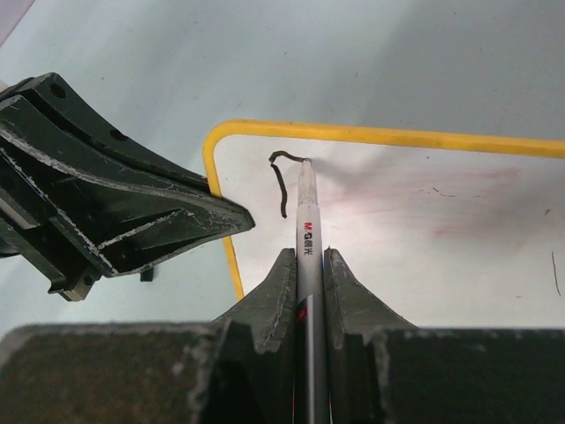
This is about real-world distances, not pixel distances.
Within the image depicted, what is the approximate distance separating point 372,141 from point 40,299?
0.38m

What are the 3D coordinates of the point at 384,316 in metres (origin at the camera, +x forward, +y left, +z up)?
(0.081, -0.022, -0.023)

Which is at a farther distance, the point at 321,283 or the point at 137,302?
the point at 137,302

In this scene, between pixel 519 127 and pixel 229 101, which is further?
pixel 229 101

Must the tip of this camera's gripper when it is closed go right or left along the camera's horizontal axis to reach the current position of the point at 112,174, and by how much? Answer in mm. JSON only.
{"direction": "left", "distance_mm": 91}

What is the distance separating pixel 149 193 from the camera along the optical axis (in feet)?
0.63

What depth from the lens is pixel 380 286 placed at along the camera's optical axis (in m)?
0.22

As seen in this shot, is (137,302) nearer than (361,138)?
No

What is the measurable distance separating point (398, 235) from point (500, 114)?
21.3 centimetres

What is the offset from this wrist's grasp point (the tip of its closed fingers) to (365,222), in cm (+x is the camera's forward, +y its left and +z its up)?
(4.6, -3.1, 1.3)

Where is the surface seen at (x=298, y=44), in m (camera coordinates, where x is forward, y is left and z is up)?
(0.383, -0.017, 0.169)

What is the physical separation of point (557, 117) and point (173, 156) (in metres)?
0.36

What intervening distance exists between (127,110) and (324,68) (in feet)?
0.69

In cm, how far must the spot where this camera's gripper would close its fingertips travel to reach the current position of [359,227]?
5.8

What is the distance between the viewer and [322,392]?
8.4cm

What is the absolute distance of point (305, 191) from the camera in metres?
0.16

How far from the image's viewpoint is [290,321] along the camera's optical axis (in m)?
0.09

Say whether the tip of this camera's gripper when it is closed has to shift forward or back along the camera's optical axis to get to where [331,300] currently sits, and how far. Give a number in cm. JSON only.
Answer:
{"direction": "back", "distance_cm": 5.5}

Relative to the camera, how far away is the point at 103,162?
0.19 metres

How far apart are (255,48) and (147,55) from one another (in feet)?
0.40

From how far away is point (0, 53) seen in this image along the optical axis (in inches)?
18.47

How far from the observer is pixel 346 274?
4.36 inches

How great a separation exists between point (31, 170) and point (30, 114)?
2.4cm

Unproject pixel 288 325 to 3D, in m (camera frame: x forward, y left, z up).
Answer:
(0.079, -0.001, -0.024)

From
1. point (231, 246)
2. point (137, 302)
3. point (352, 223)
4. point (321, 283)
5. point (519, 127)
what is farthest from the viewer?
point (137, 302)

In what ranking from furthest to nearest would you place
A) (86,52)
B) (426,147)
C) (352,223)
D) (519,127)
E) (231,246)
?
(86,52), (519,127), (231,246), (352,223), (426,147)

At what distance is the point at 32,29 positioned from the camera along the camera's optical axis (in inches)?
18.30
